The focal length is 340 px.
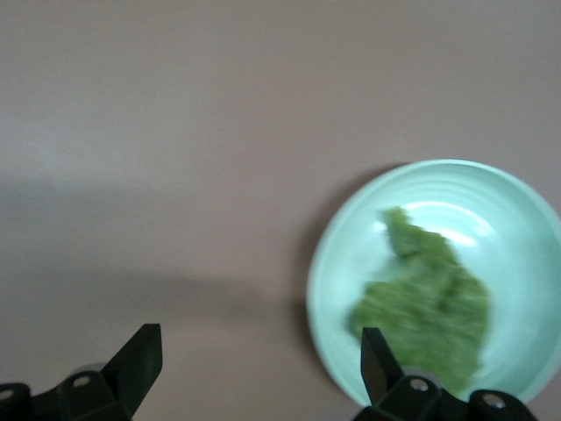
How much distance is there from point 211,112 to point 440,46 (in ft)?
0.631

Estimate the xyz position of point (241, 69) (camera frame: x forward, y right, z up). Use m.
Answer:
(0.258, -0.032, 0.110)

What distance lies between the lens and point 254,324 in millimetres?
261

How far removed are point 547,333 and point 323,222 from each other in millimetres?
210

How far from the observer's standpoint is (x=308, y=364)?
26.5 centimetres

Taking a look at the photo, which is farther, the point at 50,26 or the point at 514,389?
the point at 514,389

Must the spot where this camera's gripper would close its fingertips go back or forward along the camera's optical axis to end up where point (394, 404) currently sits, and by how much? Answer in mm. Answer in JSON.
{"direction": "back", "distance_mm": 72}

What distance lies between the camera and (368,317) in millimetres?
262

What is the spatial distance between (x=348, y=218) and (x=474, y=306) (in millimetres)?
124

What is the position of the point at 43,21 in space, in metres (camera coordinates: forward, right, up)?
(0.245, -0.174, 0.140)

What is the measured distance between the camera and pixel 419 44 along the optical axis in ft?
0.892

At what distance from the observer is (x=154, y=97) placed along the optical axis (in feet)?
0.828

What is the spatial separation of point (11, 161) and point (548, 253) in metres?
0.423

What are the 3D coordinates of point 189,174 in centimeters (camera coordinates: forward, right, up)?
(25.5, -7.0, 3.0)

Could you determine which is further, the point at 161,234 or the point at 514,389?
the point at 514,389

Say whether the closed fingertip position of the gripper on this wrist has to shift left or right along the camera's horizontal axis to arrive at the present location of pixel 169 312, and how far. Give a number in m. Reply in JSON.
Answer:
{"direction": "left", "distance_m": 0.075}

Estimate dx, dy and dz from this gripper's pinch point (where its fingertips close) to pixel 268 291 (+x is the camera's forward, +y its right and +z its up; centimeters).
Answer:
(9.7, -0.1, 0.3)

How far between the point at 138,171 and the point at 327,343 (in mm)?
192

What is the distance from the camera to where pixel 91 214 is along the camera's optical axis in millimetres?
249

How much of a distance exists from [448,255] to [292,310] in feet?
0.427

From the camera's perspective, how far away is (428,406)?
0.094 meters

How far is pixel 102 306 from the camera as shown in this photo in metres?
0.250

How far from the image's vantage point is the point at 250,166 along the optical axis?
259 millimetres

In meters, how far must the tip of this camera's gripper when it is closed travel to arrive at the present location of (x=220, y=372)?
0.118
